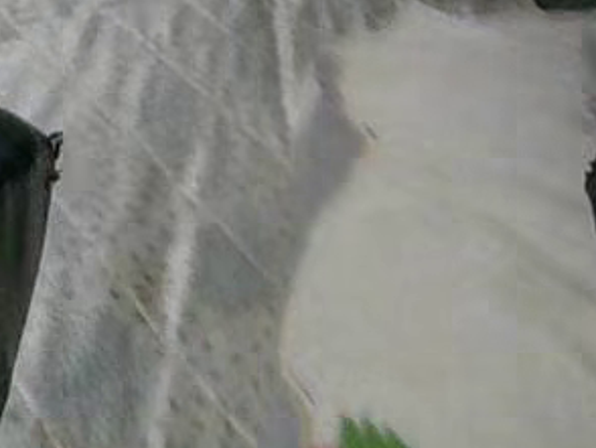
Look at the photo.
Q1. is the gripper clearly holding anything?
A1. can't tell, no clear grip visible

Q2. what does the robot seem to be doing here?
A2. maybe handling fabric or bedding, hard to tell

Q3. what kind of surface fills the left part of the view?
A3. greyish quilted fabric with small dots

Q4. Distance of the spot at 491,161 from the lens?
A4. 48.1 cm.

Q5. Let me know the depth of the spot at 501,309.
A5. 40.7 cm.

